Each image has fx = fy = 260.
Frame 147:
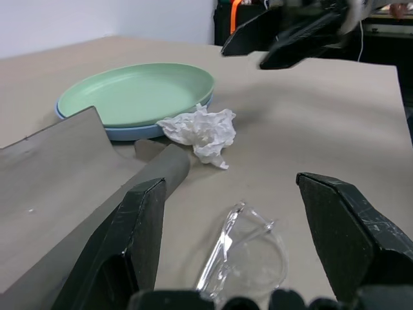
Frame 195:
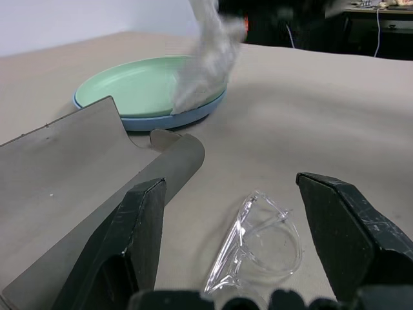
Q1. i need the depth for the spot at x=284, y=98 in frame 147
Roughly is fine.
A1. Close to 0.37 m.

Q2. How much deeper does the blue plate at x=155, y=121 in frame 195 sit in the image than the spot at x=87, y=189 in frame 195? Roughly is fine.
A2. Approximately 0.07 m.

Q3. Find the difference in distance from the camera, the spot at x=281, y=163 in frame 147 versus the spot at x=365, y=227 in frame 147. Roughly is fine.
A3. Roughly 0.18 m.

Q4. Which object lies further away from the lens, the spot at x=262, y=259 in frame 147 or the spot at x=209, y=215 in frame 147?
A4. the spot at x=209, y=215 in frame 147

